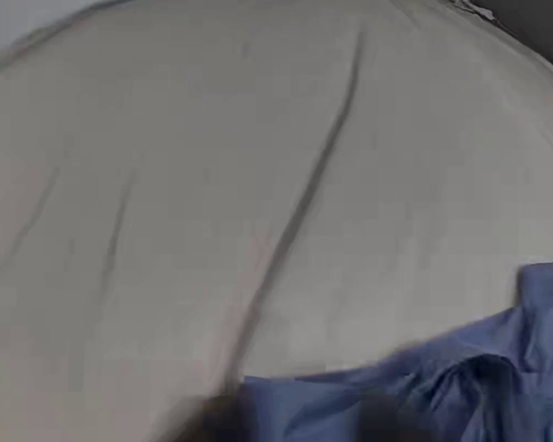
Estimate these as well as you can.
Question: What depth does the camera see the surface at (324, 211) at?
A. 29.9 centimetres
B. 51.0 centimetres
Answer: A

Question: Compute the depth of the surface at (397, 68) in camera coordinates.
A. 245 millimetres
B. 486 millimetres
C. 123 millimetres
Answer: B

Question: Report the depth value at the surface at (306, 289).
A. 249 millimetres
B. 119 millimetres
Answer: A

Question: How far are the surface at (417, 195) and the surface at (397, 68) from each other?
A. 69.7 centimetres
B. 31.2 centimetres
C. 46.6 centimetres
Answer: B

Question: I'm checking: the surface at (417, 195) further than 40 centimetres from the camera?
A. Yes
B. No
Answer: B

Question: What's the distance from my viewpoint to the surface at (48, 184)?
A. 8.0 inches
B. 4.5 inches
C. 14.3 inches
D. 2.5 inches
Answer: C

